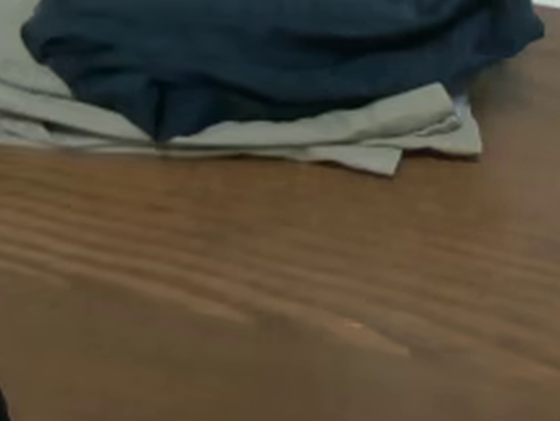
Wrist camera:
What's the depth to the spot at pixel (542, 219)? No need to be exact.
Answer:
It's roughly 16 inches from the lens.
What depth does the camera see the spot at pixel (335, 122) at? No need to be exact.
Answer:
I'd estimate 16 inches.
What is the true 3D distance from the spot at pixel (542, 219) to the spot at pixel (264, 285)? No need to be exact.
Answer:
About 5 inches, straight-line.
